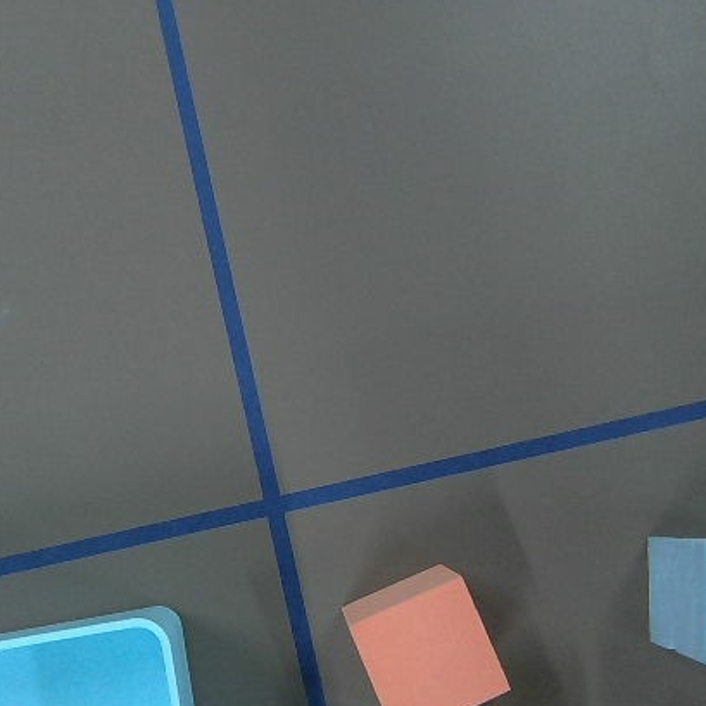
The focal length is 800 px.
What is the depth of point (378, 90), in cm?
48.5
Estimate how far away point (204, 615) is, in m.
0.457
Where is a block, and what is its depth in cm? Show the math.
Pixel: (418, 629)
Edges: (368, 674), (482, 624)
Apparent size = √((482 − 368)² + (674 − 624)²) = 124 px
True size ≈ 6.2 cm
Depth = focal length × true size ÷ apparent size = 800 × 6.2 ÷ 124 = 40.0 cm
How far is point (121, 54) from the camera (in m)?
0.488
